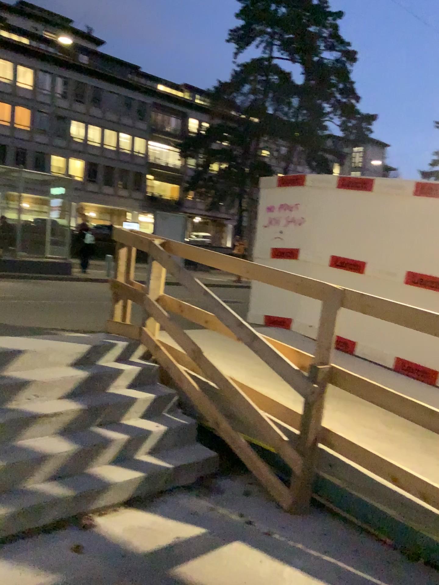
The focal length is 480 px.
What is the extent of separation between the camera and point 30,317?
4.32 meters

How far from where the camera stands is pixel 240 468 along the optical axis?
147 inches

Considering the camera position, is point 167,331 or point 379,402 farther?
point 167,331

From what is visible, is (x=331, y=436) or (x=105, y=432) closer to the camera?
(x=331, y=436)

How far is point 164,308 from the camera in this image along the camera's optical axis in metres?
4.32

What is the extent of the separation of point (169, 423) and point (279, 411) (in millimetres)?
901

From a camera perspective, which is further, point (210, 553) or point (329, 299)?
point (329, 299)

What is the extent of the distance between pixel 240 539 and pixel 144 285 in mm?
2454

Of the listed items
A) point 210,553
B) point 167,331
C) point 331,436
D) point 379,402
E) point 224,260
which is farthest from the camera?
point 167,331

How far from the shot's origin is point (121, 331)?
15.3ft

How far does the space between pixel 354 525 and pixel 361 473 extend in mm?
355

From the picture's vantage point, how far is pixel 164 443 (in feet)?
12.2

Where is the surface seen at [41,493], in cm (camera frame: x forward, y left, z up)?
(290, 106, -124)

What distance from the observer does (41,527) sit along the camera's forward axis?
2738 millimetres

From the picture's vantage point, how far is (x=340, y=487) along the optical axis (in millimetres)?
3135

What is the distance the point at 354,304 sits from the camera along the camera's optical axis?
121 inches

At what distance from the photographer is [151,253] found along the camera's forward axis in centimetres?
435

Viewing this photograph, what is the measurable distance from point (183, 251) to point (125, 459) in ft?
5.81

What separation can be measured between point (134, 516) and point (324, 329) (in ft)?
5.47

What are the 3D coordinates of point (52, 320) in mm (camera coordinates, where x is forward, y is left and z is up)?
(4410, 1512, -308)

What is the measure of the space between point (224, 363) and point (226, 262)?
2.61 feet

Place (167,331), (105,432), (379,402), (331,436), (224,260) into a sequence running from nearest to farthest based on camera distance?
(379,402) < (331,436) < (105,432) < (224,260) < (167,331)

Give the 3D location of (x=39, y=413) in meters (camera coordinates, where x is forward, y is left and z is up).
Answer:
(3.40, 1.26, -0.90)
